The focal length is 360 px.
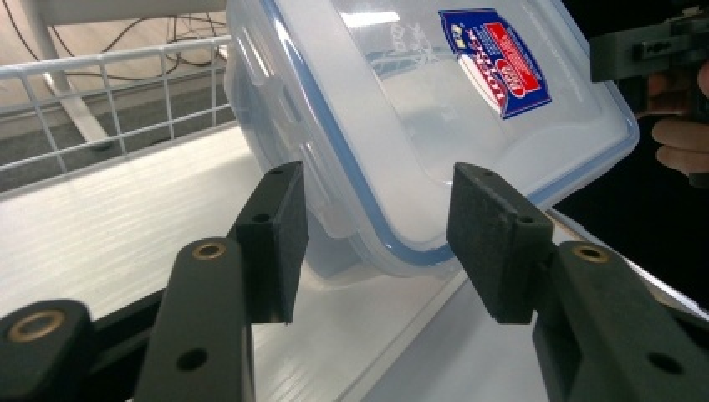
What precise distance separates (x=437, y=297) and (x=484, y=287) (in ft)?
1.052

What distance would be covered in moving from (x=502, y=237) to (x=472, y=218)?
0.014 m

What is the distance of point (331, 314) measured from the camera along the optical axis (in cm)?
35.2

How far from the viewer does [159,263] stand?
355 mm

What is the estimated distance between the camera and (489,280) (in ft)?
0.280

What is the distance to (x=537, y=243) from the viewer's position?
7.6 cm

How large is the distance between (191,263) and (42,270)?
365 millimetres

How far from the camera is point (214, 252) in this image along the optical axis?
0.074m

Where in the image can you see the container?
(435, 109)

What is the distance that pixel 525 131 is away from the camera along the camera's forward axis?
193 millimetres

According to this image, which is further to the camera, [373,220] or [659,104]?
[659,104]

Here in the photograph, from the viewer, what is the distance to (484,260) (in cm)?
8.8

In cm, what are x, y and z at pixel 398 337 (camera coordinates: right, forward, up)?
(4.3, 35.1, -13.2)

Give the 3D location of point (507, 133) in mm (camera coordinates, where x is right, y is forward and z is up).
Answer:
(79, 188, 35)

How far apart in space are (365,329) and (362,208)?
0.871ft

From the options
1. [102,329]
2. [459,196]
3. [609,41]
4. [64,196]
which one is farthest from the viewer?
[64,196]

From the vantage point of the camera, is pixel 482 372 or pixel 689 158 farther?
pixel 482 372

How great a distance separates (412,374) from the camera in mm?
344
